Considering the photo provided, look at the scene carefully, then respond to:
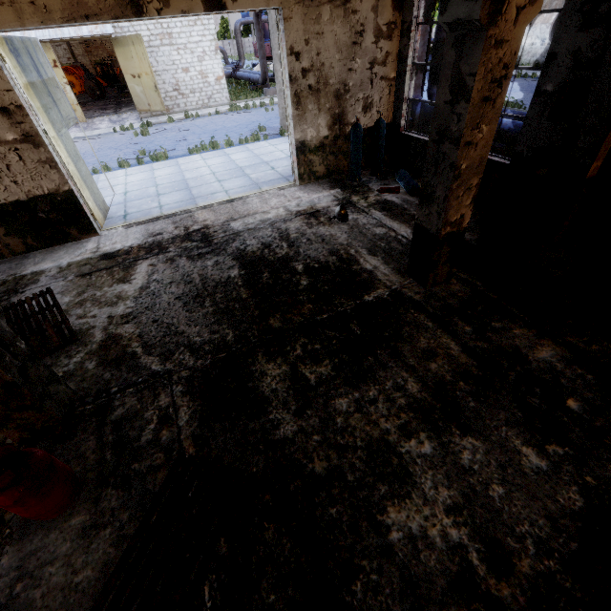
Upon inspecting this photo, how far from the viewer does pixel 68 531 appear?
9.78ft

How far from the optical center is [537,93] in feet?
18.4

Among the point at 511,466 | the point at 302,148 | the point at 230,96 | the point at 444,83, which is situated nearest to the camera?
the point at 511,466

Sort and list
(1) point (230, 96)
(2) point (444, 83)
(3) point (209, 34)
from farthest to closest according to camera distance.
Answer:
(1) point (230, 96) → (3) point (209, 34) → (2) point (444, 83)

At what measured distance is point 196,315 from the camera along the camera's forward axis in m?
5.20

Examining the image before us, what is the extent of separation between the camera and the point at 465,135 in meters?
3.65

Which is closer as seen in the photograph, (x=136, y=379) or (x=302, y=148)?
(x=136, y=379)

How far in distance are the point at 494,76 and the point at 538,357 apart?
3.42m

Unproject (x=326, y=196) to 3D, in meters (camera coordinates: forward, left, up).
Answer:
(8.49, -0.60, 3.04)

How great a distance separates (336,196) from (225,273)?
4152 millimetres

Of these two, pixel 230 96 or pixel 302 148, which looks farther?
pixel 230 96

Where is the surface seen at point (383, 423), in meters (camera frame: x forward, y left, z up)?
(3.53, -0.90, -1.36)

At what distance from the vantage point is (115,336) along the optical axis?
498 cm

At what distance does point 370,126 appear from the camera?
907 centimetres

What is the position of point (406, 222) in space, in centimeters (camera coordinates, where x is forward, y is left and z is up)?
(700, -231, 189)

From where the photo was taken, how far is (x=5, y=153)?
6230 mm

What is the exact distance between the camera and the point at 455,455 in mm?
3209

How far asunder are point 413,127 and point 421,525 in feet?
45.1

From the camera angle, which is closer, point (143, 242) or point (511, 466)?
point (511, 466)

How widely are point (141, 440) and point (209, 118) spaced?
2080 centimetres

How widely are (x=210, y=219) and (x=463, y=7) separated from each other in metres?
6.46

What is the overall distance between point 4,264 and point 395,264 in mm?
8777

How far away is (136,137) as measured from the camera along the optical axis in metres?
16.3
